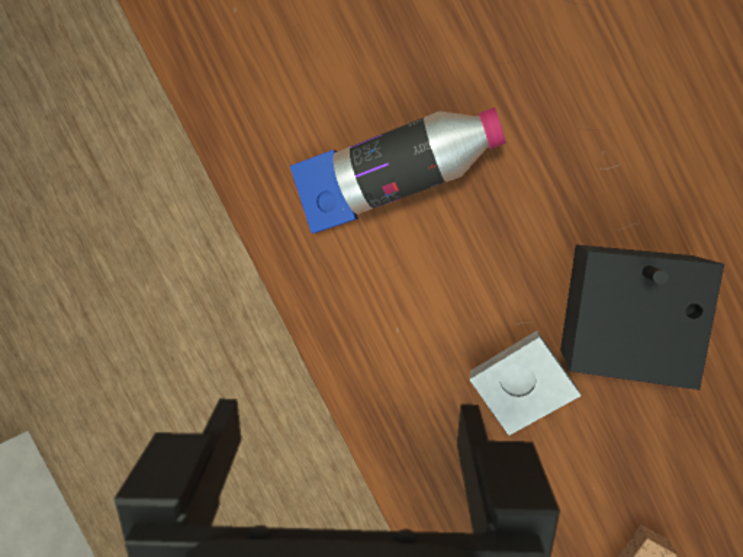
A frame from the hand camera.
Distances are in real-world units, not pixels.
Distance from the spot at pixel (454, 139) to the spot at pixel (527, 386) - 22.0 cm
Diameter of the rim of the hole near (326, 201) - 2.0 cm
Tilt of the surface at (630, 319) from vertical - 90°
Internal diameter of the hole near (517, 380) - 3.0 cm
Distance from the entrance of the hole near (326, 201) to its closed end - 0.4 cm
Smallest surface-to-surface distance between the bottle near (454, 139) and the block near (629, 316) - 10.3 cm
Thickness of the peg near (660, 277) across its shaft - 0.9 cm
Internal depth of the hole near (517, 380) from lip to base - 0.6 cm
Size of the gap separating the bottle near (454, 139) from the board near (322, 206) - 0.7 cm
